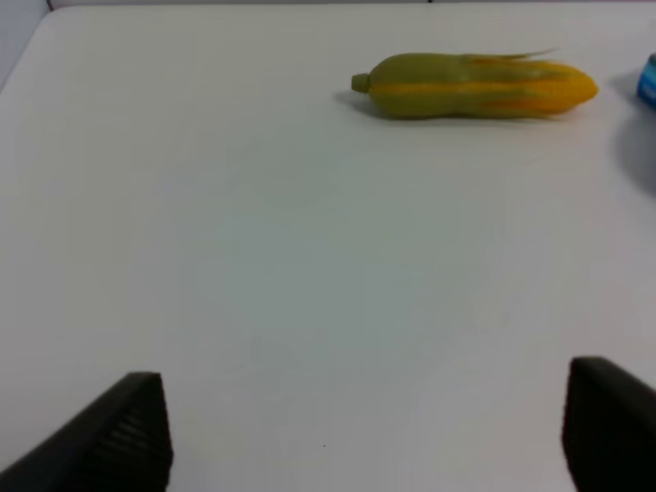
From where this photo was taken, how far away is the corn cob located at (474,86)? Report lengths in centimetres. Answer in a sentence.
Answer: The z-distance from the camera to the corn cob located at (474,86) is 46.9 cm.
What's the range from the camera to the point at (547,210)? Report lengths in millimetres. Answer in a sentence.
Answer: Looking through the camera, the point at (547,210) is about 441 mm away.
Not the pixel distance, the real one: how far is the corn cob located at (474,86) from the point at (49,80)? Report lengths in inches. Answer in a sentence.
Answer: As the crow flies, the corn cob located at (474,86) to the point at (49,80) is 13.9 in.
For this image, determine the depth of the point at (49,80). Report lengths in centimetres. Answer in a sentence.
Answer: From the lens, the point at (49,80) is about 53.3 cm away.
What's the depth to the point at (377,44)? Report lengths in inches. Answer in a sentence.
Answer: Measured from the camera, the point at (377,44) is 22.6 in away.
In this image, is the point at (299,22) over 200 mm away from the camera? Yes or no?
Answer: Yes
